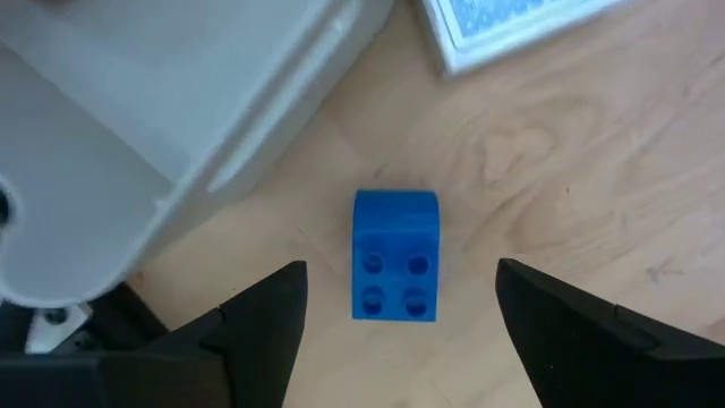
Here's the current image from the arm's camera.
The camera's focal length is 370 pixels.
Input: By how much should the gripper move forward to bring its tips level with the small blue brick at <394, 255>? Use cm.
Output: About 2.3 centimetres, forward only.
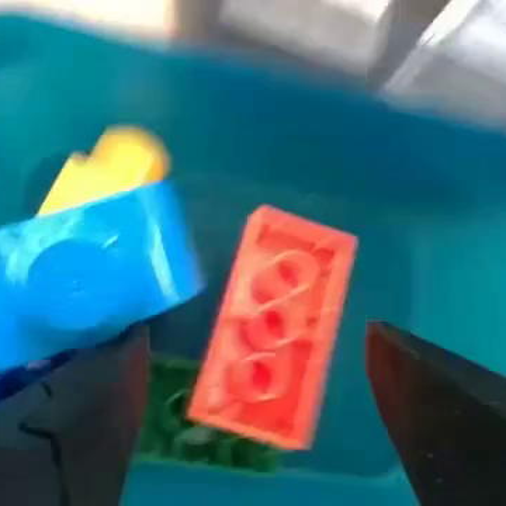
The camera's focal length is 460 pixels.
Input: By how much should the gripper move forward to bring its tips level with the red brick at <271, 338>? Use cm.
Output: About 2.0 centimetres, forward only.
